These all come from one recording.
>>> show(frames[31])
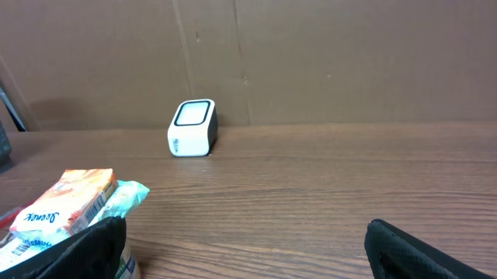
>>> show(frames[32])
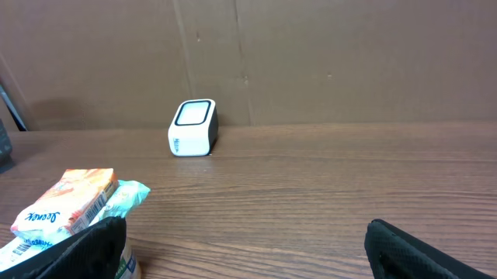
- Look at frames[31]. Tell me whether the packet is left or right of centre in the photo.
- Left.
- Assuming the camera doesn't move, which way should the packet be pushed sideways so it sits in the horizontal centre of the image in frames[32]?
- Right.
